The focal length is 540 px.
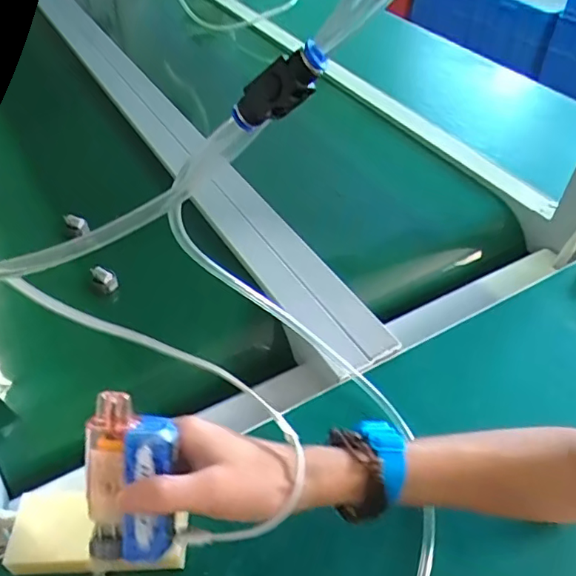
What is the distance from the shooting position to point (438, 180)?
76.2cm

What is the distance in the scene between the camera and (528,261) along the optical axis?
0.681m

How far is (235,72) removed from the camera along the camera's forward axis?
4.338 ft

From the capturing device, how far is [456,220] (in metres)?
0.737

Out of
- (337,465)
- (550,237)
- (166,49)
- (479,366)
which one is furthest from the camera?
(166,49)

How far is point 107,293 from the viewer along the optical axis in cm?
59.3

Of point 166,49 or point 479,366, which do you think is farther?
point 166,49

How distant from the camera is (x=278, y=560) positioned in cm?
39.8

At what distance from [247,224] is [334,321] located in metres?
0.188

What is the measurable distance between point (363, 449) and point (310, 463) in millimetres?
36

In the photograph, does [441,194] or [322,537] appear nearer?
[322,537]

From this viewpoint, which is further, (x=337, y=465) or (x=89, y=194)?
(x=89, y=194)

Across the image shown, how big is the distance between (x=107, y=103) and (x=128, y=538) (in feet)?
2.547

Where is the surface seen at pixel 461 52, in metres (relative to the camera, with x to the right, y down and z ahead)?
(0.325, -0.441, 1.004)

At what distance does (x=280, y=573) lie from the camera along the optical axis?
0.394m

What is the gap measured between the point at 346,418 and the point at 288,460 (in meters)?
0.174

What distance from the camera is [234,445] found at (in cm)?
32.0

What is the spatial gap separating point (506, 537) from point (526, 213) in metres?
0.453

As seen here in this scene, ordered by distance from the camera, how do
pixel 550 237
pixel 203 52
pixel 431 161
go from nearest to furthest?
pixel 550 237 < pixel 431 161 < pixel 203 52

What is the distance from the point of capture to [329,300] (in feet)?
1.903

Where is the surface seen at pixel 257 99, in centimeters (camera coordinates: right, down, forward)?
(-1.3, -8.2, 23.3)

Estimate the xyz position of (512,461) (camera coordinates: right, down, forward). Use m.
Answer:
(0.150, 0.116, 0.357)

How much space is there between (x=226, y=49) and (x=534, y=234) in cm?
88.9
